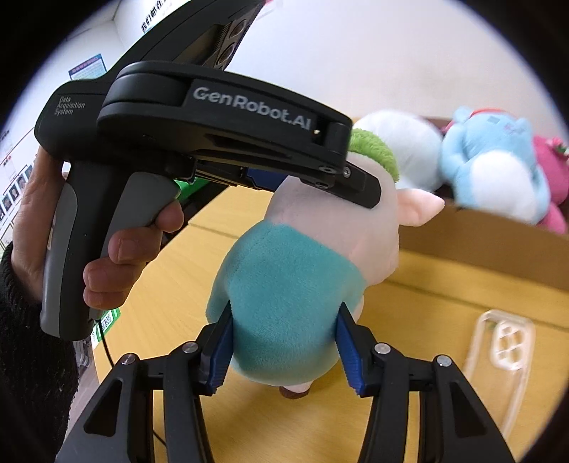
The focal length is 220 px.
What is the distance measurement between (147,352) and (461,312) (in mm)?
436

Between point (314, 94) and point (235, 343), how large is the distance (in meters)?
1.056

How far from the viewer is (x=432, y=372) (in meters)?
0.062

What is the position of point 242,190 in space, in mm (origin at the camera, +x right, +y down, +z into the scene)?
(-120, -153, 576)

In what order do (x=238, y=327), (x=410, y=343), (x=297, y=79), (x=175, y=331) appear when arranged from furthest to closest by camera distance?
(x=297, y=79) → (x=175, y=331) → (x=410, y=343) → (x=238, y=327)

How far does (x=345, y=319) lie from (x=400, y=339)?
0.446 feet

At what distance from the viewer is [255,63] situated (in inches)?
32.44

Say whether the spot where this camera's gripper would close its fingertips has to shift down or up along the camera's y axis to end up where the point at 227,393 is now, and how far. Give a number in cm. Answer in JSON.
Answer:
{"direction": "down", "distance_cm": 12.7}

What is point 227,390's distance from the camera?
0.675 feet

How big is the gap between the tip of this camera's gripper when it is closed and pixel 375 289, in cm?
15.3

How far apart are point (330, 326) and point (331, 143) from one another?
0.087 meters

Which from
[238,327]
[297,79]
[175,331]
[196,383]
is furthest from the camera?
[297,79]

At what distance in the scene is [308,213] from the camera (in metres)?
0.117

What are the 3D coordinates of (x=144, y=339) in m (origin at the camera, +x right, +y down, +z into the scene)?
(-0.242, 0.158, 0.297)

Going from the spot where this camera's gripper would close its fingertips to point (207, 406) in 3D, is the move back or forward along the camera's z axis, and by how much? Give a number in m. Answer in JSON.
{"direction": "forward", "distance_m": 0.064}

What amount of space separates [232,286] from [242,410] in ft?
0.555

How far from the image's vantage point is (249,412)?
180 mm

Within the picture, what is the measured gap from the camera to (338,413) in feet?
0.517

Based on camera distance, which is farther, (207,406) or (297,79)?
(297,79)

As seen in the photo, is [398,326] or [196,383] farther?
[398,326]

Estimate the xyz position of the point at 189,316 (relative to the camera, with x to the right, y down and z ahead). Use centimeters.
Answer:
(-14.9, 10.6, 30.6)

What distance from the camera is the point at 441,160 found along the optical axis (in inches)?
8.55

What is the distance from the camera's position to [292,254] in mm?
112

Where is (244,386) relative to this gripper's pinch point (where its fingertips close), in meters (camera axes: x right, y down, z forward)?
(-0.047, 0.115, 0.075)

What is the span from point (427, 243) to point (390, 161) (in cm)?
15.8

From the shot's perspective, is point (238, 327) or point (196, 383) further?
point (238, 327)

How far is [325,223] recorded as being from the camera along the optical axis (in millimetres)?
117
